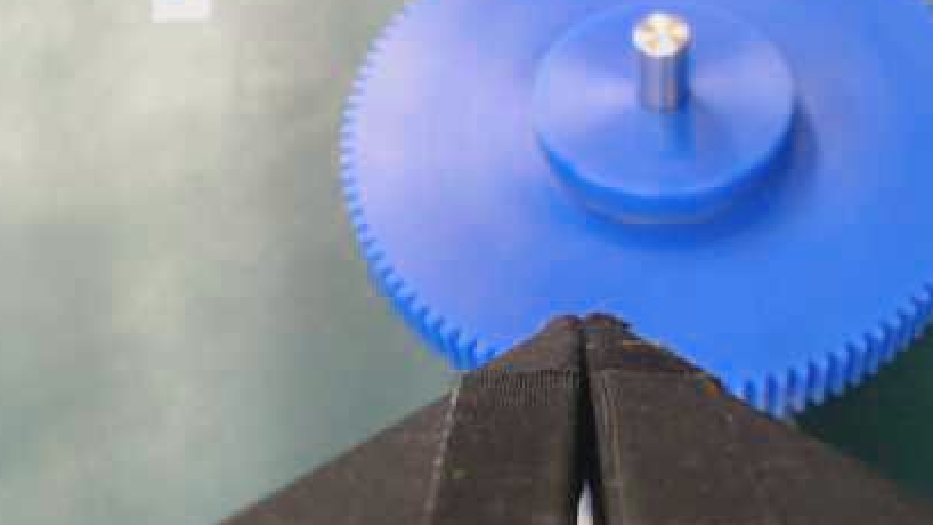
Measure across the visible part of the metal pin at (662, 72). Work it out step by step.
Physical span: about 2.0 cm
Edge pixels: (662, 14), (662, 112)
Apparent span = 112 - 14 = 98 px
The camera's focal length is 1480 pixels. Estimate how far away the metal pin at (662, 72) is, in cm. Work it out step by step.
Depth = focal length * physical span / apparent span = 1480 * 2.0 / 98 = 30.2 cm
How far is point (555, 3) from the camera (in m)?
0.35
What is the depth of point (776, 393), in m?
0.29
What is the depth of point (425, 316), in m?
0.30
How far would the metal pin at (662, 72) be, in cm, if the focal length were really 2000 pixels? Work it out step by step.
Depth = focal length * physical span / apparent span = 2000 * 2.0 / 98 = 40.8 cm
